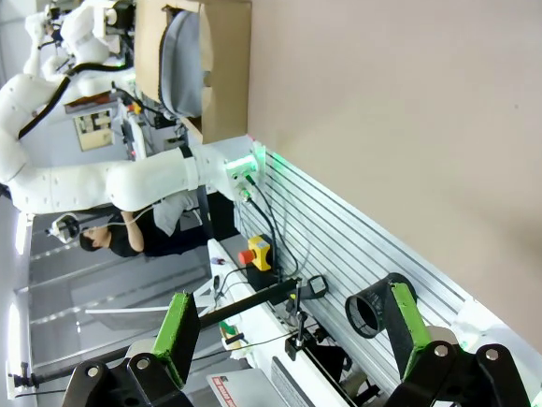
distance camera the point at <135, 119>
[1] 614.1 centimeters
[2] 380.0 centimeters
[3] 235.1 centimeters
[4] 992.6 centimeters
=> [3]
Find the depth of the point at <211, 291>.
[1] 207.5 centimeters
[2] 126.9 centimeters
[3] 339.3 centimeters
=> [2]
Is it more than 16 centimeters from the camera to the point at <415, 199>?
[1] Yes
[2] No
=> [1]
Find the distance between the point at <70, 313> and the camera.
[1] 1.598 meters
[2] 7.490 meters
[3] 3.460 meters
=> [3]
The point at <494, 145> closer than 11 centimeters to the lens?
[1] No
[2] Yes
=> [1]
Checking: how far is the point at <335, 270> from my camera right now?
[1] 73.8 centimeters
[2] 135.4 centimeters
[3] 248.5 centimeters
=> [1]
